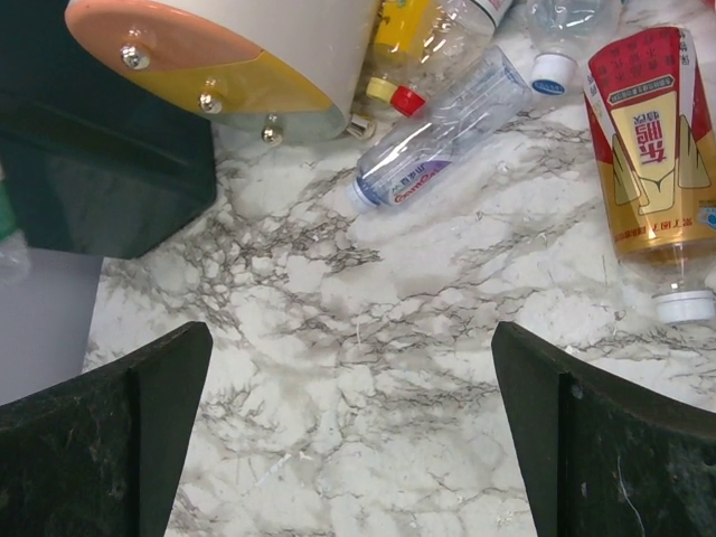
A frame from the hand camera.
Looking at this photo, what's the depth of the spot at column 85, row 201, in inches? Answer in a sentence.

The spot at column 85, row 201 has a depth from the camera of 22.1 in.

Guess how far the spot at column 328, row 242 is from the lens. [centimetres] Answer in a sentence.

Looking through the camera, the spot at column 328, row 242 is about 51.2 cm away.

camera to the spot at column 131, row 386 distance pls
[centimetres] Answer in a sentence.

Looking through the camera, the spot at column 131, row 386 is about 10.0 cm away.

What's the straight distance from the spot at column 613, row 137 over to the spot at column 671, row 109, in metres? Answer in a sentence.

The segment joining the spot at column 613, row 137 and the spot at column 671, row 109 has a length of 0.034 m.

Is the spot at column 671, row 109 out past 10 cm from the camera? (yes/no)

yes

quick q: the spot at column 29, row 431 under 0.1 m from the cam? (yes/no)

yes

